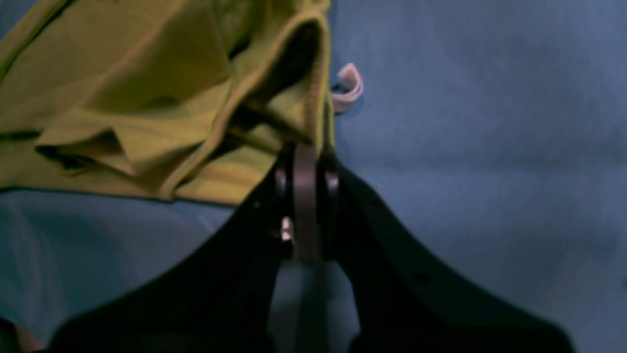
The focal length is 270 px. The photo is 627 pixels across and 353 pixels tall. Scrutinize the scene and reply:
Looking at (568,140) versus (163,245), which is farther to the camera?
(163,245)

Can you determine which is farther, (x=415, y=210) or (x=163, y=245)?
(x=163, y=245)

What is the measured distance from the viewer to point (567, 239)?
0.316 feet

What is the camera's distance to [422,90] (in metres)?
0.119

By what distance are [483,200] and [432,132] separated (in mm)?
34

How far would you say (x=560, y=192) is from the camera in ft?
0.322

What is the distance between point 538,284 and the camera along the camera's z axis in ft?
0.324

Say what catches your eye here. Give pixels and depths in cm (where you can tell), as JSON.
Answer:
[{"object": "t-shirt", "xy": [147, 97]}, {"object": "small pale tag", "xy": [357, 86], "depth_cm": 12.8}]

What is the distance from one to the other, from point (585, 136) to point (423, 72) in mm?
63

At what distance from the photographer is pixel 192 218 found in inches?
5.92

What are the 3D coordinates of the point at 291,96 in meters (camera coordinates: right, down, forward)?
(-0.010, -0.035, 0.118)

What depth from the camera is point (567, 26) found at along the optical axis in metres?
0.100

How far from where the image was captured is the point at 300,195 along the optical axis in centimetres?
9.1

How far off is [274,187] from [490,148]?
0.088 metres

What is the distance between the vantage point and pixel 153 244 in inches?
6.25

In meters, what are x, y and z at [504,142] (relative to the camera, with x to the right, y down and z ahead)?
(0.076, -0.014, 0.106)

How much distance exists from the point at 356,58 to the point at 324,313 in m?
0.125

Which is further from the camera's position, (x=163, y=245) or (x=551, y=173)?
(x=163, y=245)
